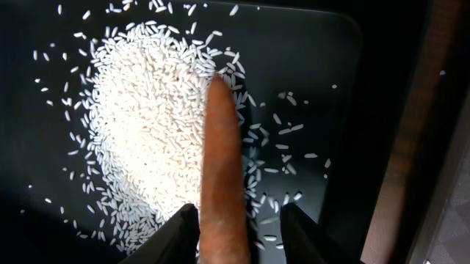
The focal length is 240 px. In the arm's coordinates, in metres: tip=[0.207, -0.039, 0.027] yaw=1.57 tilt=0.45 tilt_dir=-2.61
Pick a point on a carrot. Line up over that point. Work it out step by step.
Carrot: at (222, 153)
Spot straight below the gripper: (247, 196)
Error right in the image ≈ -0.011 m
Error up in the image ≈ 0.022 m
Image right, in the arm's axes = (cos(yaw), sin(yaw)) = (cos(1.57), sin(1.57)) = (0.001, 1.000)
Image up, in the arm's axes = (-sin(yaw), cos(yaw)) = (-1.000, 0.001)
Move = error right × image right + error up × image up = -0.011 × (0.001, 1.000) + 0.022 × (-1.000, 0.001) = (-0.022, -0.011) m
Target = tip + move = (0.207, -0.039) + (-0.022, -0.011) = (0.185, -0.050) m
Length of the move = √((-0.022)² + (-0.011)²) = 0.025 m
Lined up before moving (within 0.02 m)? 0.025 ≥ 0.02, so no
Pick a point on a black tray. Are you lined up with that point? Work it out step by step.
Black tray: at (322, 50)
Spot straight below the gripper: (247, 196)
Error right in the image ≈ 0.035 m
Error up in the image ≈ 0.072 m
Image right, in the arm's axes = (cos(yaw), sin(yaw)) = (cos(1.57), sin(1.57)) = (0.001, 1.000)
Image up, in the arm's axes = (-sin(yaw), cos(yaw)) = (-1.000, 0.001)
Move = error right × image right + error up × image up = 0.035 × (0.001, 1.000) + 0.072 × (-1.000, 0.001) = (-0.072, 0.035) m
Target = tip + move = (0.207, -0.039) + (-0.072, 0.035) = (0.135, -0.004) m
Length of the move = √((-0.072)² + 0.035²) = 0.080 m
Lined up (within 0.02 m)? 0.080 ≥ 0.02, so no
